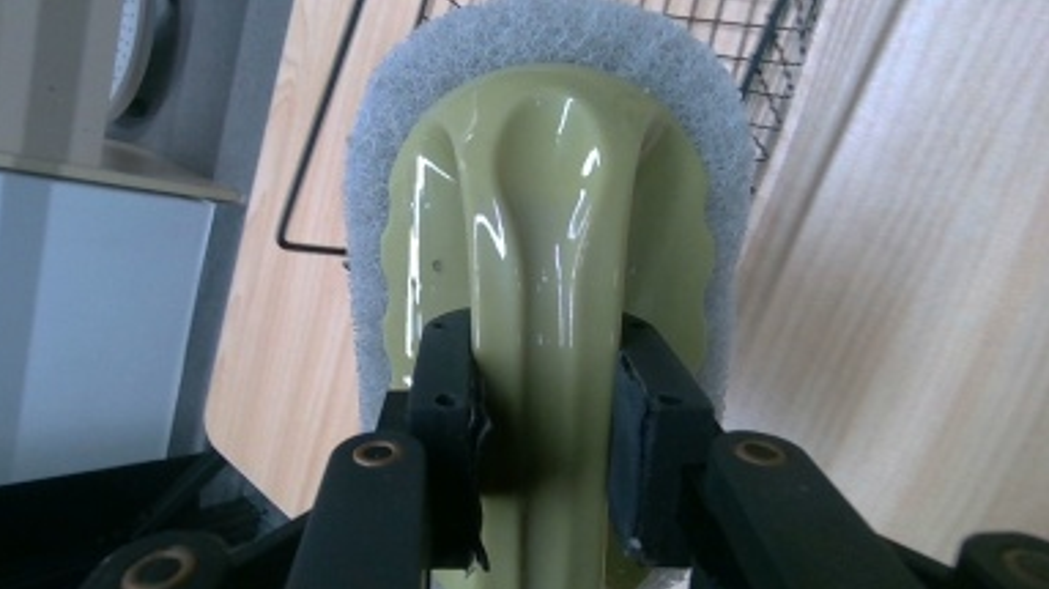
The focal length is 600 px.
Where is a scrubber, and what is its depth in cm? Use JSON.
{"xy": [549, 176], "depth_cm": 8.6}
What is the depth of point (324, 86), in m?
0.405
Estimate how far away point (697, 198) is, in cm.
10.6
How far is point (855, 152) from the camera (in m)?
0.231
